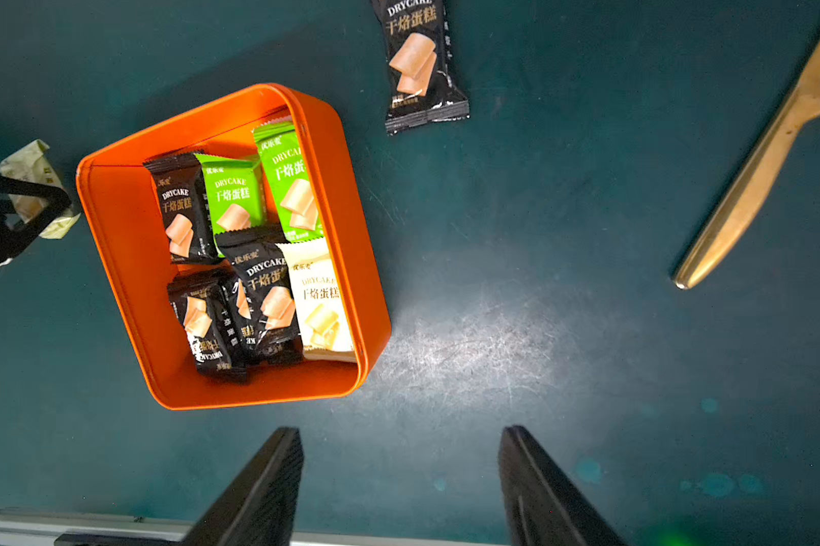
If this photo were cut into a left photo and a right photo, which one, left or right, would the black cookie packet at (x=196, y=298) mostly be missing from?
Right.

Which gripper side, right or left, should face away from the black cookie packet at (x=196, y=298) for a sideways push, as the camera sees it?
Right.

